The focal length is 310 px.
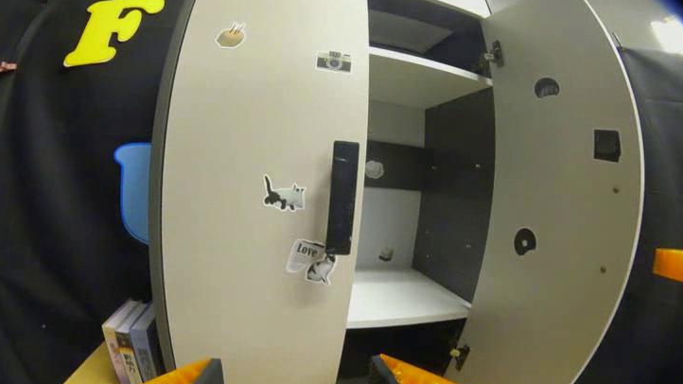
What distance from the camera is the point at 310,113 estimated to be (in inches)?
14.40

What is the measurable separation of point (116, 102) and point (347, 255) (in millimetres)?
750

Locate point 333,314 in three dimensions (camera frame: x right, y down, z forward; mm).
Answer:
(-7, 189, 383)

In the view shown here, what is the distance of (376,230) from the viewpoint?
713 millimetres

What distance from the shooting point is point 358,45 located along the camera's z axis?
0.379 metres

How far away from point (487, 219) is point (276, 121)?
0.383m

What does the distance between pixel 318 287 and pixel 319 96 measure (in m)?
0.278

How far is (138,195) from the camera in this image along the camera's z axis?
648 millimetres

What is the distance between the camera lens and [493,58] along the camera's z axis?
43.0cm

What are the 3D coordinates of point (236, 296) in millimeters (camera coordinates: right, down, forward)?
(-134, 153, 352)

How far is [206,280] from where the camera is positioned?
343 millimetres

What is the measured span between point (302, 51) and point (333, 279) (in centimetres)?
34.5

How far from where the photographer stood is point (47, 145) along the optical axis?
0.546m

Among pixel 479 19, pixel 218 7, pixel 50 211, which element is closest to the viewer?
pixel 218 7

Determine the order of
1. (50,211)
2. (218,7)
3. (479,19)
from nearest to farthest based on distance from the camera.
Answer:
(218,7) < (479,19) < (50,211)

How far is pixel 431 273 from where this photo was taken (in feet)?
2.130

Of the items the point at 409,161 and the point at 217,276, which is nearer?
the point at 217,276

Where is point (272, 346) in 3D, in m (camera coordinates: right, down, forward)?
(-0.091, 0.247, 0.366)

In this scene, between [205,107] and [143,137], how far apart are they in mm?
467

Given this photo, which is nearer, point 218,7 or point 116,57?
point 218,7

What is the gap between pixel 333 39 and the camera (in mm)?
372

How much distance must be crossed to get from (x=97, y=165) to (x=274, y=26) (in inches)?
25.08
